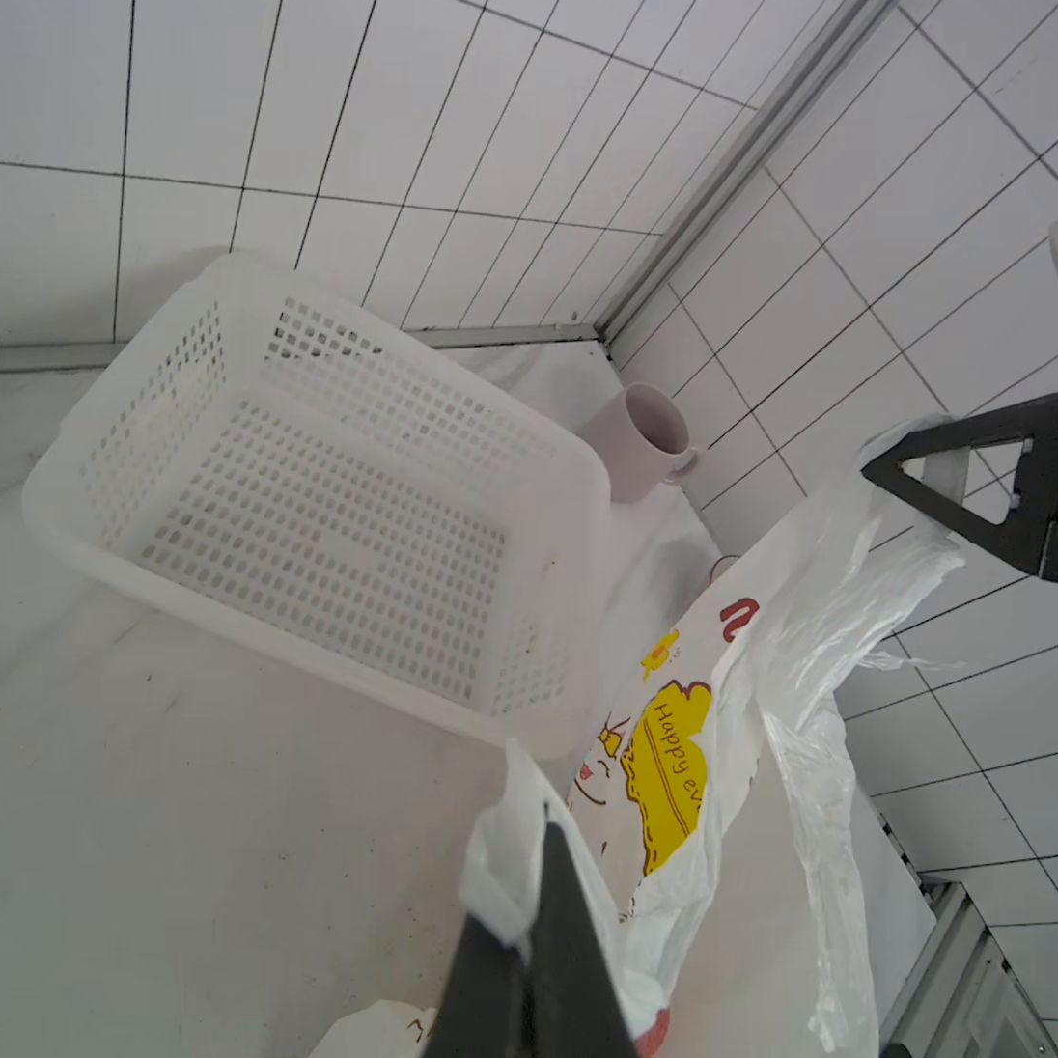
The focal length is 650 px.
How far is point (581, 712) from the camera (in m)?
0.42
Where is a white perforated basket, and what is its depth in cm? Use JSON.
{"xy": [284, 471], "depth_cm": 53.1}
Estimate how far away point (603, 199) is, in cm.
69.2
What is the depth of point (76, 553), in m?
0.33
